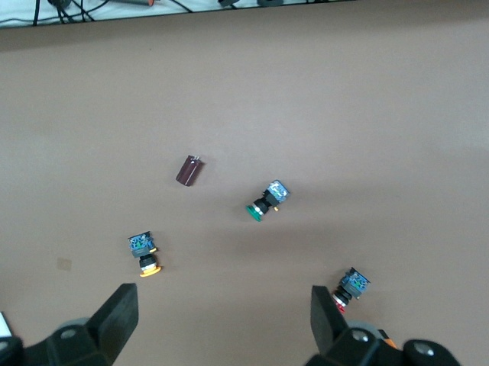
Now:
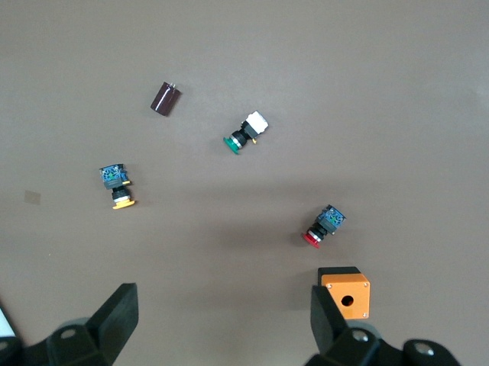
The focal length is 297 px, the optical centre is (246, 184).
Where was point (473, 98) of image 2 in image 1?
out of view
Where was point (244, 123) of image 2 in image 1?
[266, 191]
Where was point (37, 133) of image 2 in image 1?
[69, 204]
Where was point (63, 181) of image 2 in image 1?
[93, 249]
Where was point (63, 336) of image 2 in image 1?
on the gripper
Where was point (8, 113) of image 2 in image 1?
[45, 186]
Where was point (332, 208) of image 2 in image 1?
[356, 272]
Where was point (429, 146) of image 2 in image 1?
[451, 207]
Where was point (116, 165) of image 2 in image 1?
[143, 234]
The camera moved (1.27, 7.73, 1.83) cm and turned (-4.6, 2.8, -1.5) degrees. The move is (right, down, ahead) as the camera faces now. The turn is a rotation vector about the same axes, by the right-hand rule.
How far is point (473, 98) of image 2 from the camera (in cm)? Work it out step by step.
In image 1: out of view, so can't triangulate
Depth: about 51.9 cm
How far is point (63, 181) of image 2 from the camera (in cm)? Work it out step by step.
In image 1: (93, 249)
Lens distortion: small
Corrected for the turn = (93, 249) rotated by (4.6, -2.8, 1.5) degrees = (75, 222)
Shift in y = 222 - 181 = 41 px
Pixels from centre = 222 - 184 = 38 px
Depth = (focal length * move down - pixels from centre * move ahead) / shift = (297 * 7.73 - 38 * 1.83) / 41 = (2295.81 - 69.54) / 41 = 2226.27 / 41 = 54.3 cm
